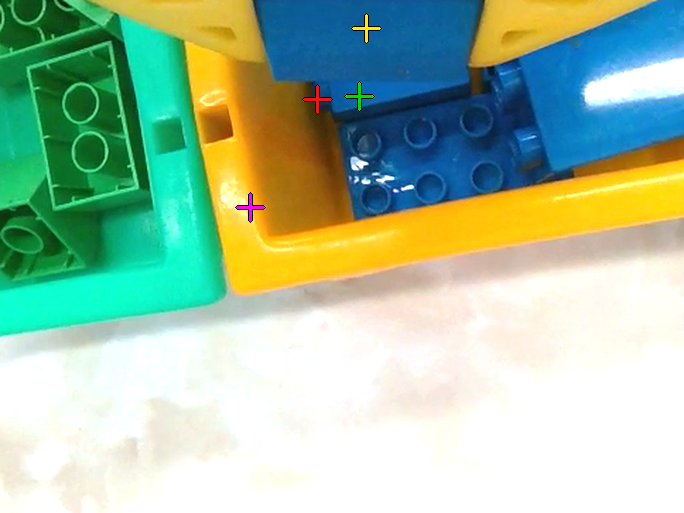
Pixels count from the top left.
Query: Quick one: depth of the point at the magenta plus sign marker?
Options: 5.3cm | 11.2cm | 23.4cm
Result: 11.2cm
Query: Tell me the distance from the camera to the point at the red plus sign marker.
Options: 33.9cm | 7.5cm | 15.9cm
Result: 15.9cm
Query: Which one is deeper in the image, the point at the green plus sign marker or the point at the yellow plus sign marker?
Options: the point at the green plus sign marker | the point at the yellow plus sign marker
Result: the point at the green plus sign marker
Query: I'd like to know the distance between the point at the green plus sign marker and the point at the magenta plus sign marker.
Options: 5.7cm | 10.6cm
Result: 5.7cm
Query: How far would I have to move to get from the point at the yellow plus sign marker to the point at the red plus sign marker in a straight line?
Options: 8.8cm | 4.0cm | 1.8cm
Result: 8.8cm
